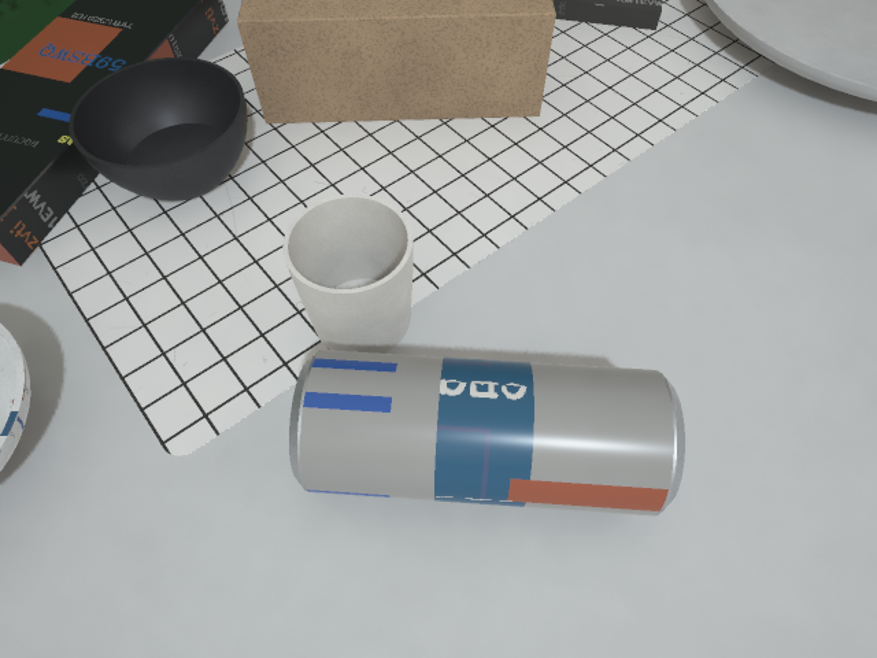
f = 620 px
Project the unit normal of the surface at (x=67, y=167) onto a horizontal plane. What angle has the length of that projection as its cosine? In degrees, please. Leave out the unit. 0
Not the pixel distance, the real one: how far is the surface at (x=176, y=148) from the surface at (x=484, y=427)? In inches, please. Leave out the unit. 9.8
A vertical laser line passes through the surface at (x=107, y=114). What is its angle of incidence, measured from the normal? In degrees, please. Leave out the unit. 73
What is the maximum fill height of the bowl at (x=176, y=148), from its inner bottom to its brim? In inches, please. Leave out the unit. 1.3
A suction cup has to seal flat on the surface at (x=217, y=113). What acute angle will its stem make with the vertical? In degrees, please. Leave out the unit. 59
